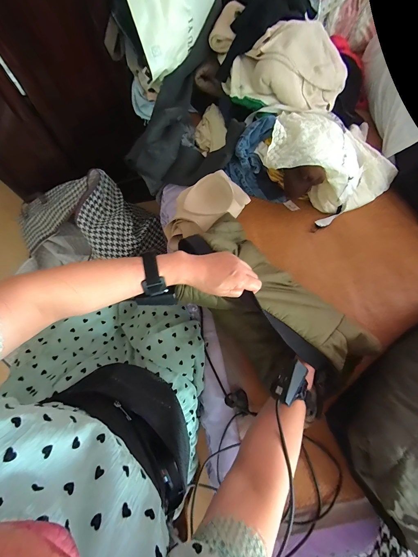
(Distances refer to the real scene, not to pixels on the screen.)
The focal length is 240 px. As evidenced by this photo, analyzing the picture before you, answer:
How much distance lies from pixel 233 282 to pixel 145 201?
1121mm

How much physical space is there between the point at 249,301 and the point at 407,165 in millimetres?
666

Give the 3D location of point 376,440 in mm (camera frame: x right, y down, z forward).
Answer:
(236, 230, 338)

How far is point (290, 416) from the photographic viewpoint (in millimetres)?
374

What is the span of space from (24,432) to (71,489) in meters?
0.07

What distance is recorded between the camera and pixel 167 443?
0.38m

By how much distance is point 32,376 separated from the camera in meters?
0.46

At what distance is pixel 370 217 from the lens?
69.1 cm

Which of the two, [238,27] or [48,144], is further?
[48,144]

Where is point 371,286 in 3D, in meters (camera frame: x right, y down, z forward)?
(0.423, 0.022, 0.622)

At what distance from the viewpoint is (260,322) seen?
493mm

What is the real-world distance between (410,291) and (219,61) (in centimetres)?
86.6

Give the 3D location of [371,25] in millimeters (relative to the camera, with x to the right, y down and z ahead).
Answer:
(627, -973, 918)

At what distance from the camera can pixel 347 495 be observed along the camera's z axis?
464 mm

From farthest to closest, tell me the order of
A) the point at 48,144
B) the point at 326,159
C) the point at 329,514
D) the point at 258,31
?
the point at 48,144 > the point at 258,31 > the point at 326,159 > the point at 329,514

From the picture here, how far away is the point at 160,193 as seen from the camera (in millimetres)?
828

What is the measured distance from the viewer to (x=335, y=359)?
44.7cm

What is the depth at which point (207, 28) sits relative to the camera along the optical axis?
710mm

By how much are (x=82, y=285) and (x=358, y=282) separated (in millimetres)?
641

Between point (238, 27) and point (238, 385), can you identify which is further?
point (238, 27)

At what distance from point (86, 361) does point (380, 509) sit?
606 millimetres

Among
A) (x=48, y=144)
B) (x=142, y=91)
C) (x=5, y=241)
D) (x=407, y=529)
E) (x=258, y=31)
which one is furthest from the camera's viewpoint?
(x=5, y=241)

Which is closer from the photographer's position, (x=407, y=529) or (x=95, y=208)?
(x=407, y=529)
